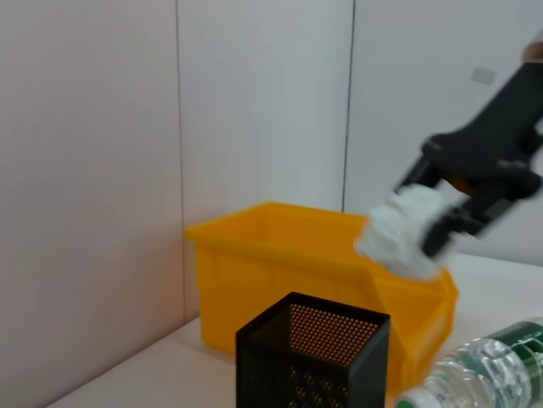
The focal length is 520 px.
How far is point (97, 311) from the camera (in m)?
0.456
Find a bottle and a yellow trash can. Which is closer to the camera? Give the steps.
Bottle: pixel (485, 370), depth ≈ 37.7 cm
Yellow trash can: pixel (280, 271), depth ≈ 42.4 cm
Comparison: 37.7 < 42.4
Answer: bottle
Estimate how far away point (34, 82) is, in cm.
37.5
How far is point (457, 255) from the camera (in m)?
0.778
